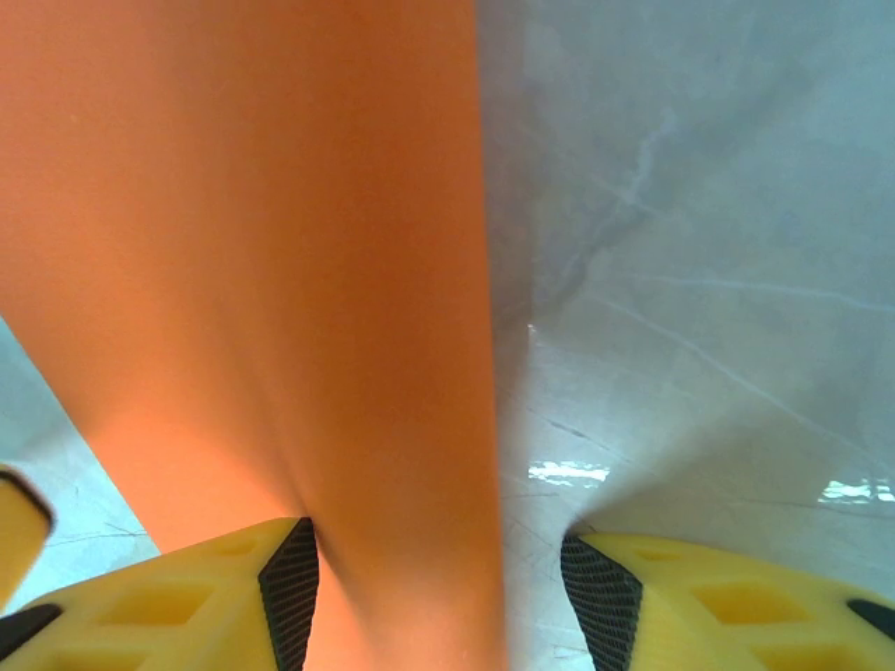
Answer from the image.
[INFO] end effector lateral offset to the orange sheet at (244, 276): left 2.5 cm
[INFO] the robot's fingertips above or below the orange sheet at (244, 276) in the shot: below
